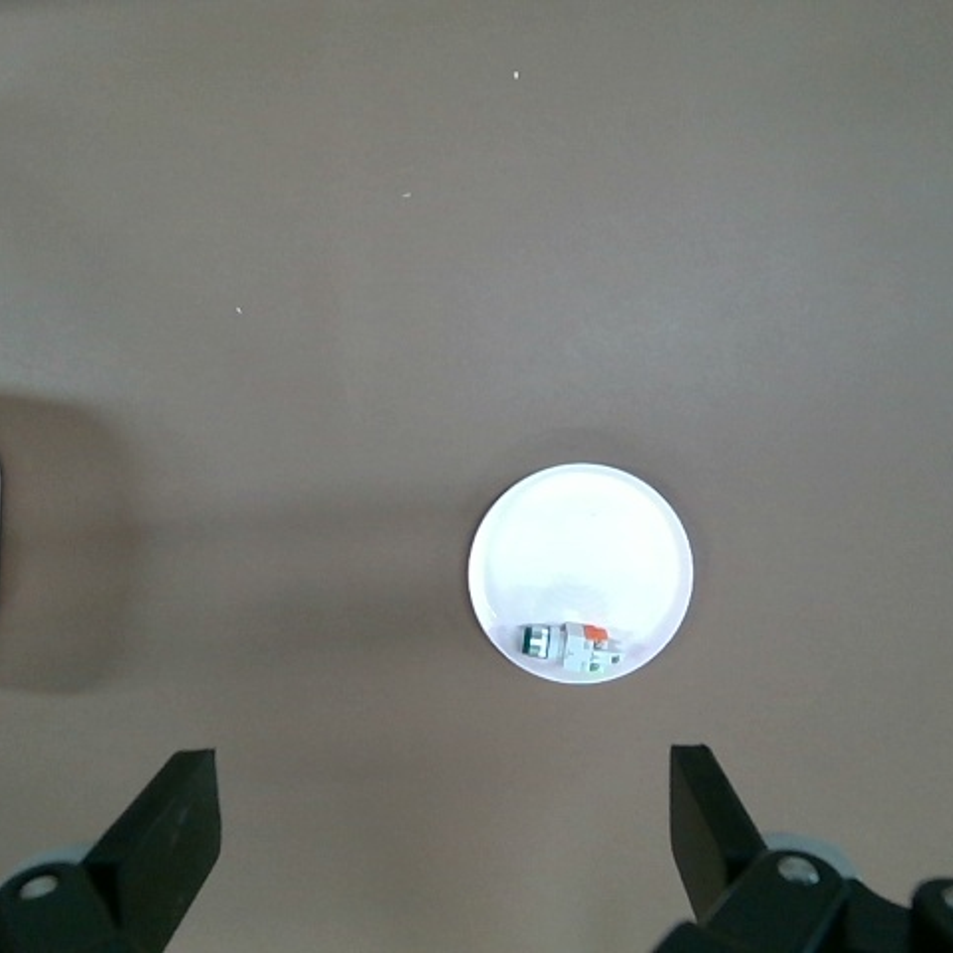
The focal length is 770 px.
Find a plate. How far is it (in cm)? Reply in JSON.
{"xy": [580, 544], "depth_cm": 64.4}
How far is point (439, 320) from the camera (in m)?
0.632
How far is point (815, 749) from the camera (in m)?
0.660
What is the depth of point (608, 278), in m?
0.625
